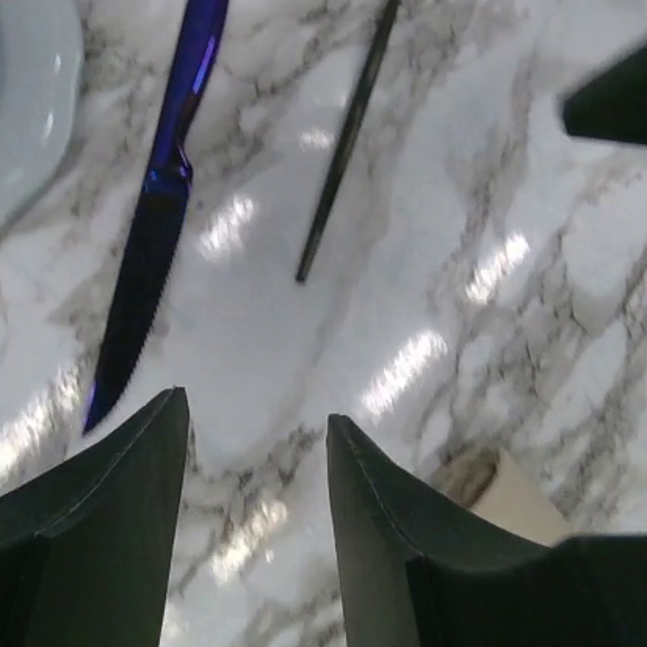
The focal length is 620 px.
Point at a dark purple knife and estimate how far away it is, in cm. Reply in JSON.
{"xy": [162, 209], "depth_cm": 25.0}
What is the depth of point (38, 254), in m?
0.24
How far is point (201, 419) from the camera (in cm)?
26.2
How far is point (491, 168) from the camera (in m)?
0.28
